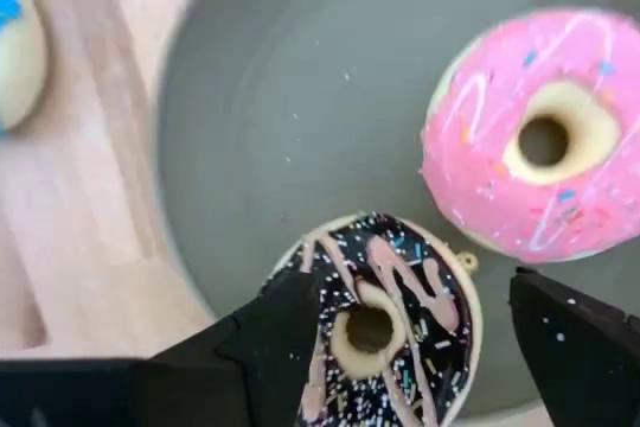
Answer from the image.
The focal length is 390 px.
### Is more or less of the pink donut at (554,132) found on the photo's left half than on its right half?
less

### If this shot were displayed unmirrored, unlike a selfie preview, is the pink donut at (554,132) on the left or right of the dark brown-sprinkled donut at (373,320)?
right

